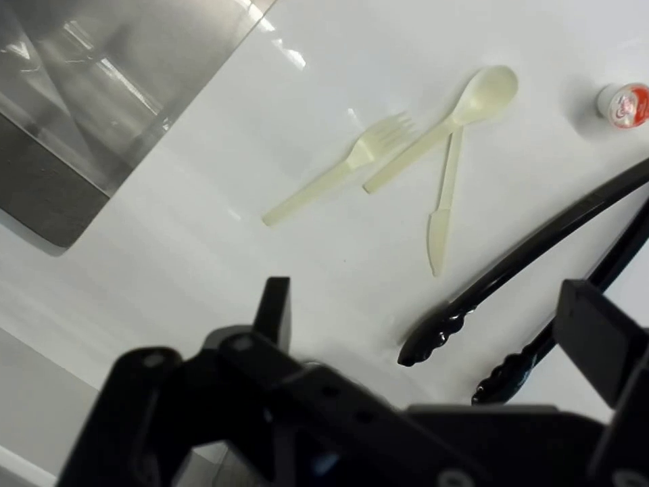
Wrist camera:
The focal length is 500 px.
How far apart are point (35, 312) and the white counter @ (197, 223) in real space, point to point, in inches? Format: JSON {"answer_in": 7.0}
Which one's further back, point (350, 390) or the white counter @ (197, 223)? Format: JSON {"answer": "white counter @ (197, 223)"}
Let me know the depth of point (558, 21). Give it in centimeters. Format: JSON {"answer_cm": 37.7}
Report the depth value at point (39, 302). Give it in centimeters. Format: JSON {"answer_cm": 45.6}
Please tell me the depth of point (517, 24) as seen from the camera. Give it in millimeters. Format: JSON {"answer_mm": 377}
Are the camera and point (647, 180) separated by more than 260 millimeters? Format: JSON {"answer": true}
